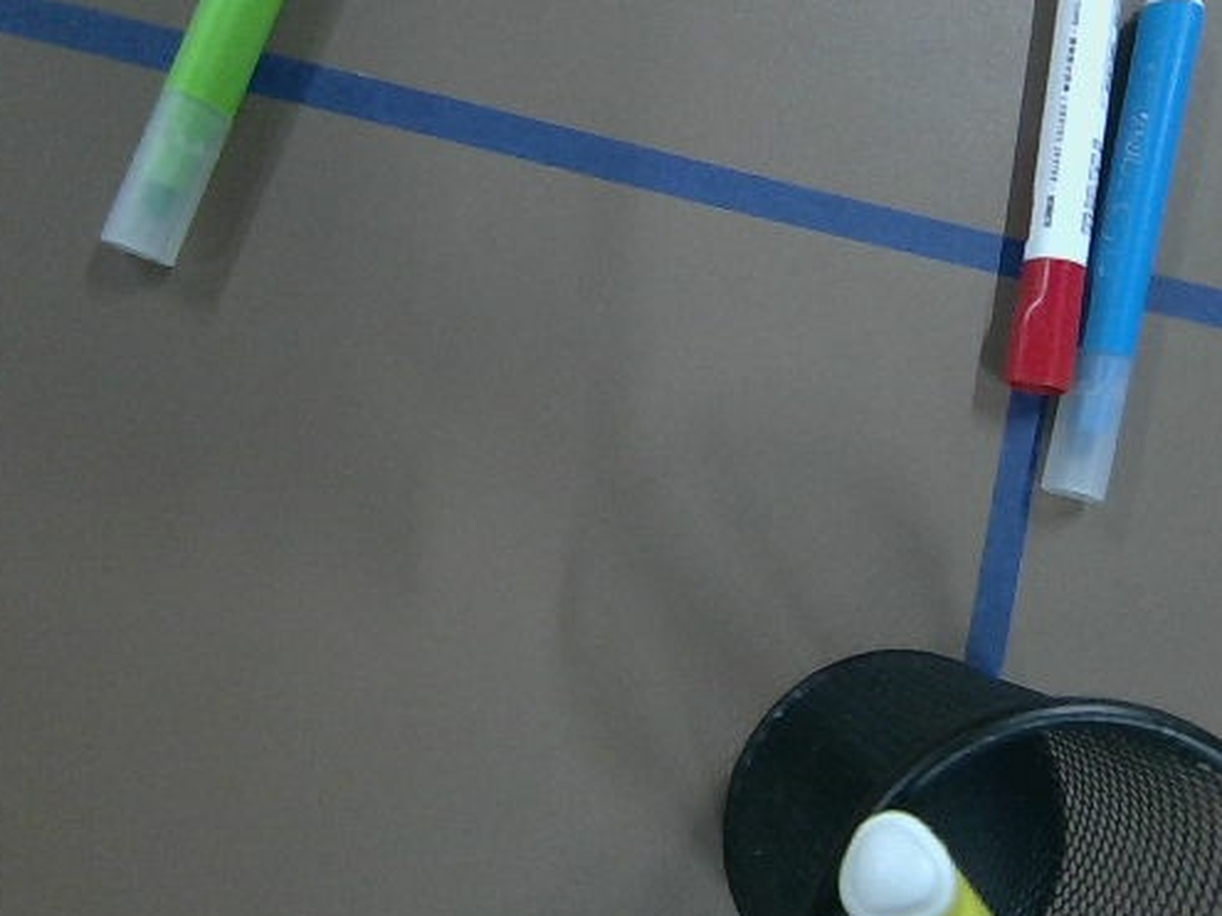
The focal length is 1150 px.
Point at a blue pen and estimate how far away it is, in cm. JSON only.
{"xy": [1082, 450], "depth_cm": 27.6}
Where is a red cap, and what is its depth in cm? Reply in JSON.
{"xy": [1043, 346], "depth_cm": 27.4}
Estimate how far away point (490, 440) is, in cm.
26.2
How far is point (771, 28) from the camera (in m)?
0.281
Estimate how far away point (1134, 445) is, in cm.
28.9
